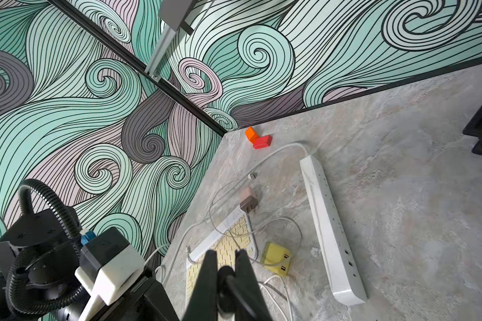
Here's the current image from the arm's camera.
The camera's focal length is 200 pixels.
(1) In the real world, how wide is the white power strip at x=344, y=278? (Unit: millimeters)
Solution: 40
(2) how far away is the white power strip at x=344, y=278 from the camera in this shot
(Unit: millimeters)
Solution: 256
